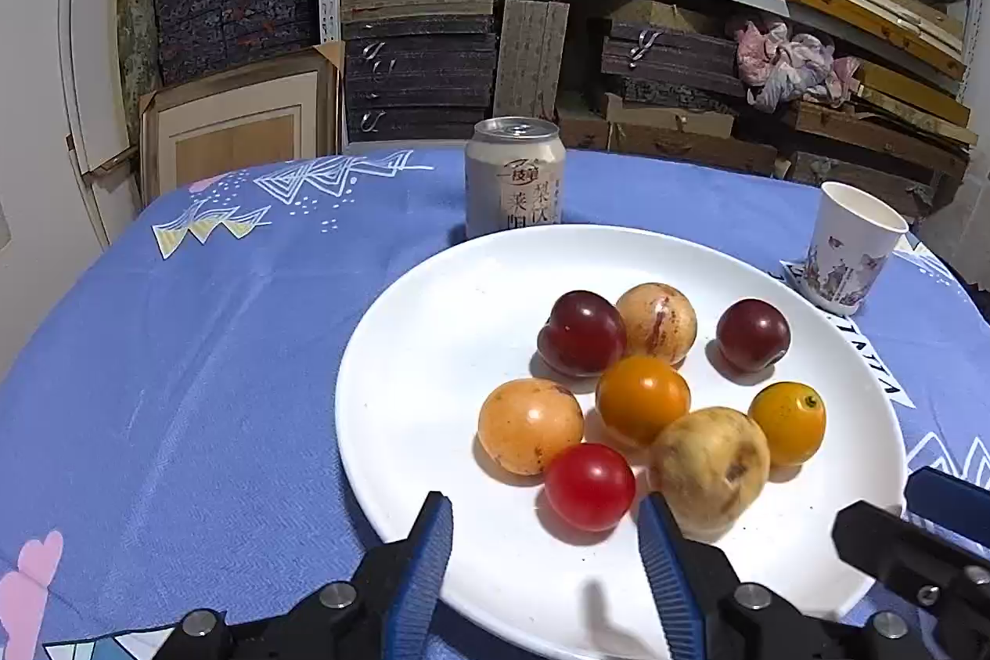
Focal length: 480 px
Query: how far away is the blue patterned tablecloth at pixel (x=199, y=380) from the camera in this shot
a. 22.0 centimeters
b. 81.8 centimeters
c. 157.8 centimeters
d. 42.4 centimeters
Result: a.
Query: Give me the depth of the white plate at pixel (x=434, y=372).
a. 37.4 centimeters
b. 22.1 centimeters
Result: b.
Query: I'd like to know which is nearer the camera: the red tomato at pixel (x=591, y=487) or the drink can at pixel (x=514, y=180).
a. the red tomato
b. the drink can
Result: a.
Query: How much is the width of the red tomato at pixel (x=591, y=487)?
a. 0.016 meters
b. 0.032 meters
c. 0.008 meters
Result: b.
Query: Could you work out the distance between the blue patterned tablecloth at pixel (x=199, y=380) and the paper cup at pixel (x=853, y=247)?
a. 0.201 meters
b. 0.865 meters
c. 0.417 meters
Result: c.
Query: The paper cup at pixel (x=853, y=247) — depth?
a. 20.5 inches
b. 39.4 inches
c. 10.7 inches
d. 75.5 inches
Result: c.
